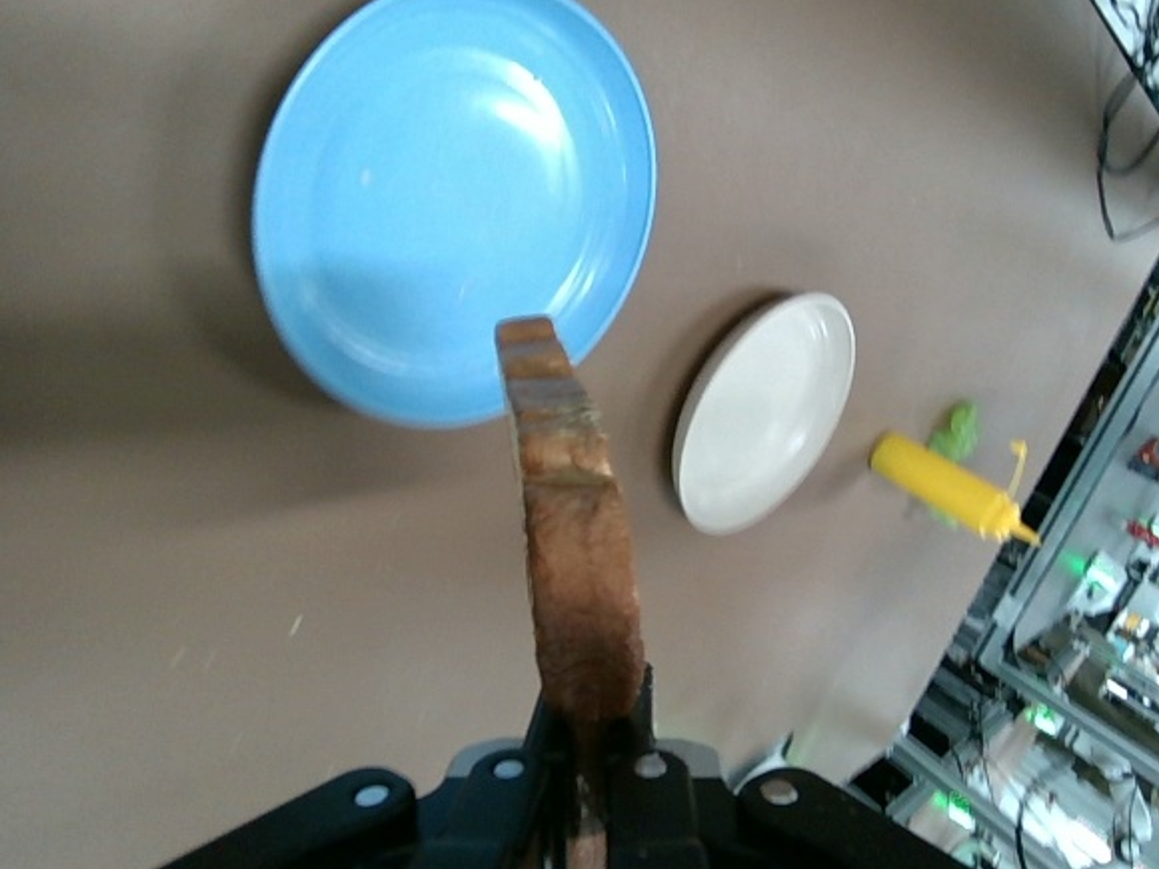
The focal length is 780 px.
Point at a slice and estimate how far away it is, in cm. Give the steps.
Pixel: (576, 534)
Endpoints: (527, 539), (628, 526)
Size in the image = √((628 − 527)² + (539 − 526)²) = 102 px
Physical size ≈ 1.7 cm
Depth = focal length × physical size ÷ size in the image = 780 × 1.7 ÷ 102 = 13.0 cm
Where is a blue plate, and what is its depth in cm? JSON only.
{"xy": [430, 166], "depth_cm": 33.7}
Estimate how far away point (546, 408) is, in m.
0.17
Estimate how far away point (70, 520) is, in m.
0.31
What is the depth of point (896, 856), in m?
0.10
